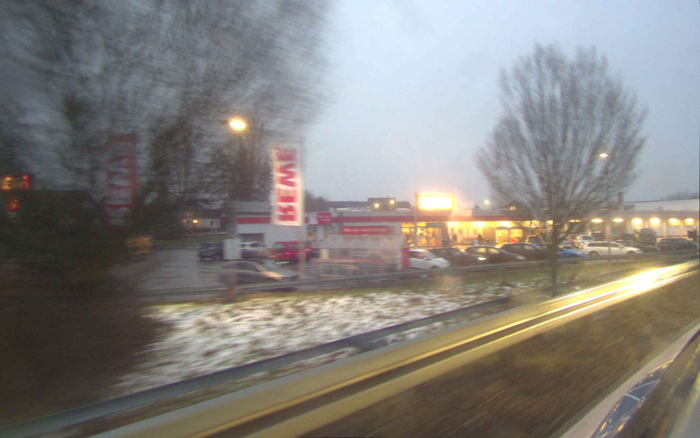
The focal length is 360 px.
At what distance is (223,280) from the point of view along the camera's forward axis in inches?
759

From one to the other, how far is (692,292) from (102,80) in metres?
10.5

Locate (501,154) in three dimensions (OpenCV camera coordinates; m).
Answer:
(5.47, -2.04, 12.64)

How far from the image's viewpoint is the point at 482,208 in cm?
5169

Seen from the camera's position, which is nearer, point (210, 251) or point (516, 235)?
point (210, 251)

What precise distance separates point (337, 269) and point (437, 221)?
29937 millimetres

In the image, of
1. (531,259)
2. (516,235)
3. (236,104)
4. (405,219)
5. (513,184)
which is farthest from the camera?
(516,235)

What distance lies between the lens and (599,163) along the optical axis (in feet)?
36.9

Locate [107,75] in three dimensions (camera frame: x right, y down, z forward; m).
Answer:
(-1.50, -0.84, 2.28)

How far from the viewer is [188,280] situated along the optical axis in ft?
70.3

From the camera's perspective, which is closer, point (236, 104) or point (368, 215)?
point (236, 104)

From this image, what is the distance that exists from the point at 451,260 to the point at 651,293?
17201mm

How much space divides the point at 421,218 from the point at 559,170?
124ft

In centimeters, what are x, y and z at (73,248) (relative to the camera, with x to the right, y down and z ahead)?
(-277, 32, 369)

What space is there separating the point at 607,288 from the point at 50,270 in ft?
67.8

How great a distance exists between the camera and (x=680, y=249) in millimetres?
30538

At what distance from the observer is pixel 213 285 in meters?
19.8

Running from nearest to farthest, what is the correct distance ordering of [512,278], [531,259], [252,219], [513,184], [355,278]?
[513,184] → [355,278] → [512,278] → [531,259] → [252,219]

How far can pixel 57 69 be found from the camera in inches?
96.5

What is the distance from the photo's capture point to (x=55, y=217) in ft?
11.4

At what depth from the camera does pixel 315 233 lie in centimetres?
4589

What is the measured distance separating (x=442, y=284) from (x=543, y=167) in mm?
10354

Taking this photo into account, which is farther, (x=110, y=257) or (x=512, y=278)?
(x=512, y=278)
